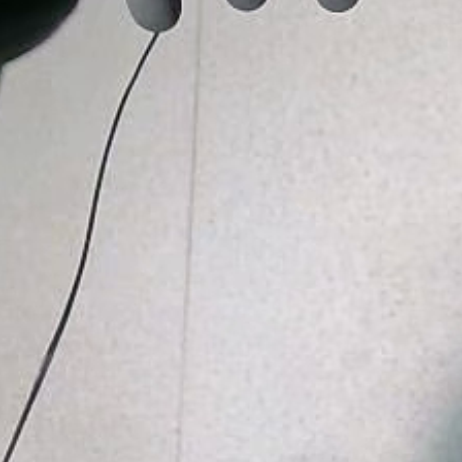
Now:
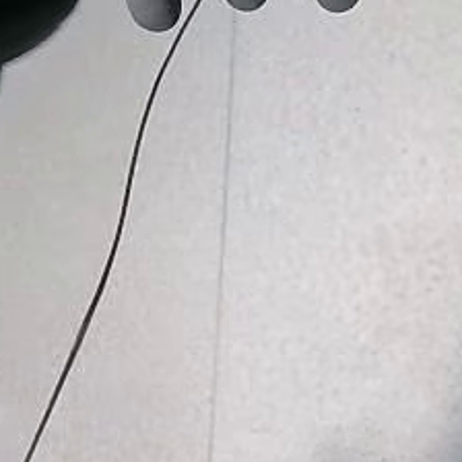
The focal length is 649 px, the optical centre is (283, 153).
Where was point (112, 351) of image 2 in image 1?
[77, 381]
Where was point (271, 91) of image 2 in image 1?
[234, 115]
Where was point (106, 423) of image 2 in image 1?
[71, 456]
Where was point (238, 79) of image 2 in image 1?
[202, 103]
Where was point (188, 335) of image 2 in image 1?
[154, 363]
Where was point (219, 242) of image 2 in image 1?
[184, 268]
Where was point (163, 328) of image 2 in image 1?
[129, 357]
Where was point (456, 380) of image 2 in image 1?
[420, 405]
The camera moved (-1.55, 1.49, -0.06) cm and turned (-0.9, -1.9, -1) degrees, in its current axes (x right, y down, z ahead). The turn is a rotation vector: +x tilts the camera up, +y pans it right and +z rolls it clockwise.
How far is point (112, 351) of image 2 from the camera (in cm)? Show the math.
Match in image 1: (77, 381)
Lens distortion: small
With the camera's turn undone = (77, 381) rotated by (0.9, 1.9, 1) degrees = (98, 364)
Shift in x = 98 − 112 = -14 px
Pixels from centre = 98 − 283 = -185 px
Depth = (focal length × move right − pixels from centre × move ahead) ÷ shift = (649 × (-1.55) − (-185) × (-0.06)) ÷ (-14) = (-1005.95 − 11.1) ÷ (-14) = -1017.05 ÷ (-14) = 72.6 cm
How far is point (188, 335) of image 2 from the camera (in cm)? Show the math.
Match in image 1: (154, 363)
Lens distortion: small
With the camera's turn undone = (154, 363) rotated by (0.9, 1.9, 1) degrees = (173, 348)
Shift in x = 173 − 188 = -15 px
Pixels from centre = 173 − 283 = -110 px
Depth = (focal length × move right − pixels from centre × move ahead) ÷ shift = (649 × (-1.55) − (-110) × (-0.06)) ÷ (-15) = (-1005.95 − 6.6) ÷ (-15) = -1012.55 ÷ (-15) = 67.5 cm
